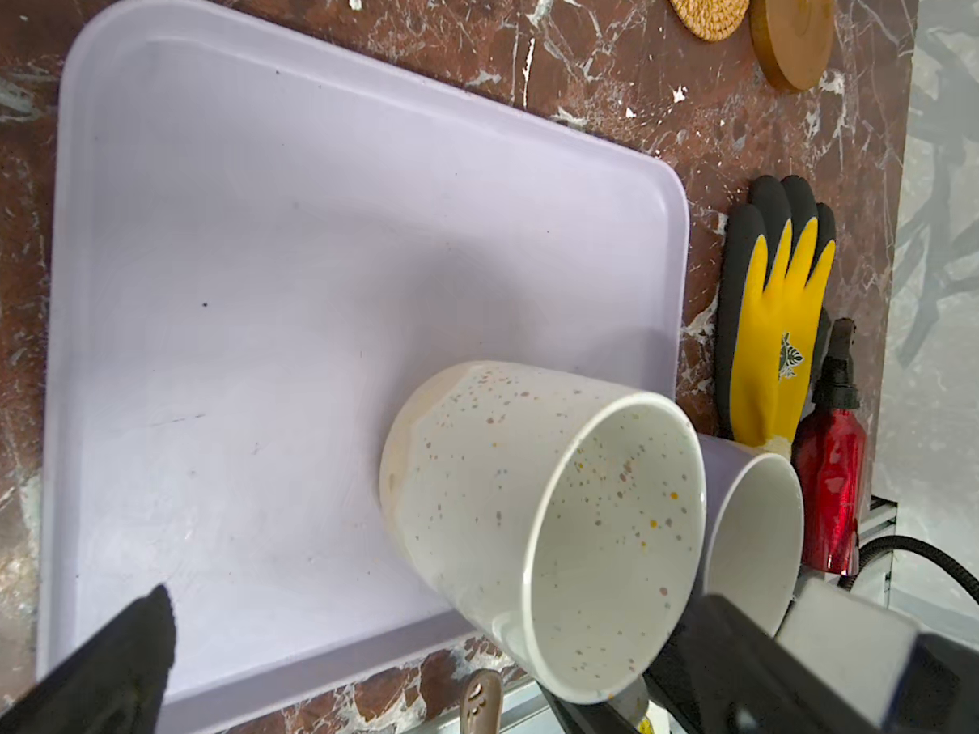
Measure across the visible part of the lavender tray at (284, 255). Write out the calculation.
Physical span ≈ 22.4 cm
Opposite edges: (347, 681), (379, 61)
Span in pixels = sqrt((379 - 347)^2 + (681 - 61)^2) = 621 px
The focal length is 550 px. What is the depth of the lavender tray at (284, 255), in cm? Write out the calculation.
Depth = focal length * physical span / span in pixels = 550 * 22.4 / 621 = 19.8 cm
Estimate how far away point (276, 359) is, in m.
0.20
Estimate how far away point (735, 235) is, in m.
0.36
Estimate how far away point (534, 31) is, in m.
0.26
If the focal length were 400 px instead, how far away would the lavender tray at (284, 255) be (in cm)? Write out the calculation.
Depth = focal length * physical span / span in pixels = 400 * 22.4 / 621 = 14.4 cm
